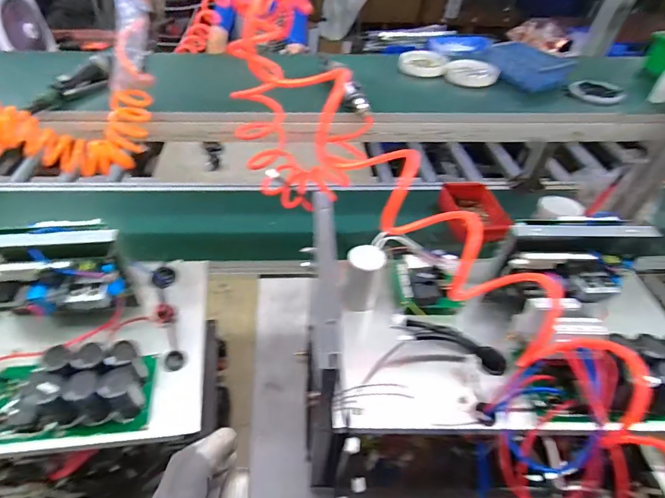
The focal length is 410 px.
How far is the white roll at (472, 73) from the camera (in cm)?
86.9
